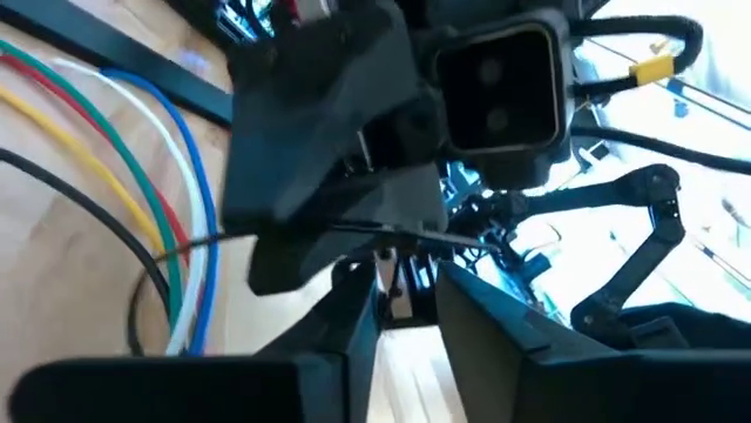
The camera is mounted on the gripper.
**Question:** Are the gripper fingertips closer than 13 centimeters to the black strip at (51, 19)?
**Answer:** Nope.

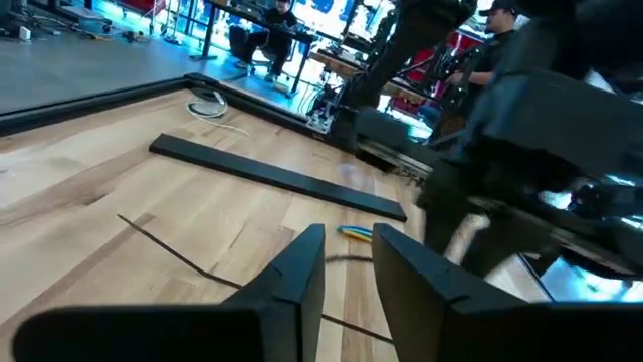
**Question:** Are the gripper fingertips closer than 20 centimeters to the black strip at (168, 146)?
**Answer:** Nope.

